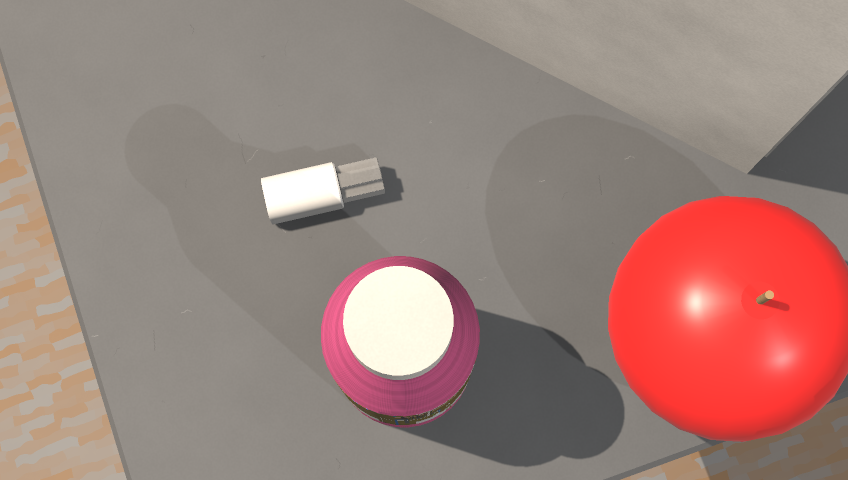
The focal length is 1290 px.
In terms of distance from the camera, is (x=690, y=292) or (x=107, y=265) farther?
(x=107, y=265)

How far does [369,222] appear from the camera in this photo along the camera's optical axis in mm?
452

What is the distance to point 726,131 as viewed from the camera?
16.90 inches

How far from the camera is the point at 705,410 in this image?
1.261ft

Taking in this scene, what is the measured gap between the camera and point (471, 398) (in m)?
0.440

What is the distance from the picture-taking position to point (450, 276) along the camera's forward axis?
0.380m

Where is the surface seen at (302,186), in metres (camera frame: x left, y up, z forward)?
(0.041, 0.018, 0.440)

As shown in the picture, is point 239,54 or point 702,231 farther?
point 239,54

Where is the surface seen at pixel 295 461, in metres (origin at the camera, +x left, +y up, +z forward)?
(0.043, -0.075, 0.436)

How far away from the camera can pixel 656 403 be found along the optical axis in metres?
0.397

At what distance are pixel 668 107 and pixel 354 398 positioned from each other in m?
0.150

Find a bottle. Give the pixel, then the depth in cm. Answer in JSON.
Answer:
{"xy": [401, 340], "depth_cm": 34.9}

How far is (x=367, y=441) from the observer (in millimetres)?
437

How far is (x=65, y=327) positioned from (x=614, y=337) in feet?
3.393

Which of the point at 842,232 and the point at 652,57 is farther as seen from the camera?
the point at 842,232

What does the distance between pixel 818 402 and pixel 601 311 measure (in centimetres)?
8.5

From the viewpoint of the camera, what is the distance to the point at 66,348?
4.389 feet

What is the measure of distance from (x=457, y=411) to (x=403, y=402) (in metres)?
0.073
